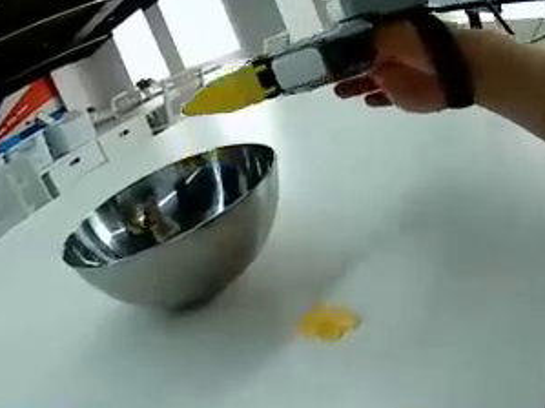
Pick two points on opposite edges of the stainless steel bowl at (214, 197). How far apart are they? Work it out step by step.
Real size ≈ 15.6 cm
Edge pixels: (99, 289), (275, 172)
Size in pixels = sqrt((275 - 99)^2 + (289 - 172)^2) = 211 px
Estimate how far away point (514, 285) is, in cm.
20.8
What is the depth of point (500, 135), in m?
0.389
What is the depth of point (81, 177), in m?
2.332
